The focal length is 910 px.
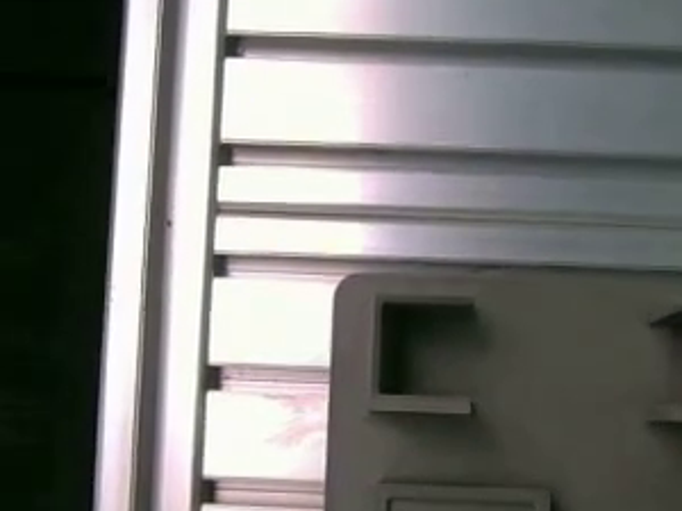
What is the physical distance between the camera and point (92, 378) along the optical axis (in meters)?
1.170

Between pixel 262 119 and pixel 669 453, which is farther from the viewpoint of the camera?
pixel 262 119

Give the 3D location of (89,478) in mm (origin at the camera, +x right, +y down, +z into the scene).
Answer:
(-316, 282, 1147)

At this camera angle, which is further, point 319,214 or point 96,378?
point 96,378

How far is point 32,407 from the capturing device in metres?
1.171

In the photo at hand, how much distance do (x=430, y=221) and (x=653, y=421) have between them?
10.4 cm

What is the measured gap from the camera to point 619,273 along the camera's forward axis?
0.312 m

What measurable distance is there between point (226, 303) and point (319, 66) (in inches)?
3.59

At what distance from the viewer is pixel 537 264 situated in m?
0.315

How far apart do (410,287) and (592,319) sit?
72 mm

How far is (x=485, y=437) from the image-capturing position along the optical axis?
0.300m

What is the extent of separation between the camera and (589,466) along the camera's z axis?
294mm

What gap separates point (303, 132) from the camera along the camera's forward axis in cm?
33.2

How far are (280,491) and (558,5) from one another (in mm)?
199

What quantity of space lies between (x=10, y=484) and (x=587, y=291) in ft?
3.373

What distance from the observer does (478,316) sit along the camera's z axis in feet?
1.011

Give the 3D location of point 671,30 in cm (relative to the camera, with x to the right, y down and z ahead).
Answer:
(11.8, -8.0, 32.3)

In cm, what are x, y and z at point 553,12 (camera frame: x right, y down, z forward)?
(7.7, -8.7, 32.8)

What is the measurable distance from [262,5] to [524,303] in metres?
0.143

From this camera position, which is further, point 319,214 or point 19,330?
point 19,330

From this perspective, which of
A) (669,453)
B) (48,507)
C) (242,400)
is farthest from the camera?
(48,507)

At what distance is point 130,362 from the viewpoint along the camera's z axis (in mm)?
323

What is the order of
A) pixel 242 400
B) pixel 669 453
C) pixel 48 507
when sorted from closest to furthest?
pixel 669 453 < pixel 242 400 < pixel 48 507
